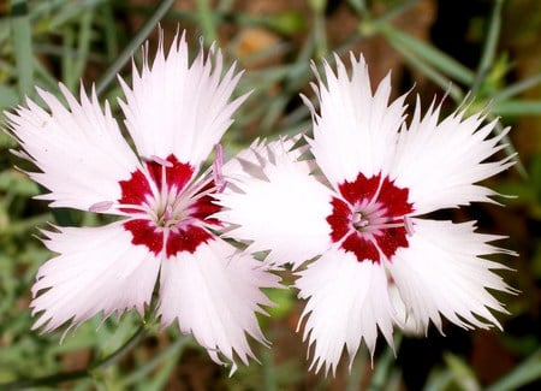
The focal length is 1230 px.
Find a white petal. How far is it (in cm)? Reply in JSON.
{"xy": [215, 297], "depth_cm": 15.0}
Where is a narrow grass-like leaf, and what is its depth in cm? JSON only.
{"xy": [429, 54], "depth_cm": 21.2}
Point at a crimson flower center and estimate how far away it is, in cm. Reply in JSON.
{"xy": [167, 207], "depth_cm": 15.7}
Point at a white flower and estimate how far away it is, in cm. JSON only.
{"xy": [143, 206], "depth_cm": 15.5}
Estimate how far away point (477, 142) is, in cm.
15.9
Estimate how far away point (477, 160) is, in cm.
15.9
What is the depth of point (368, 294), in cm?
15.3
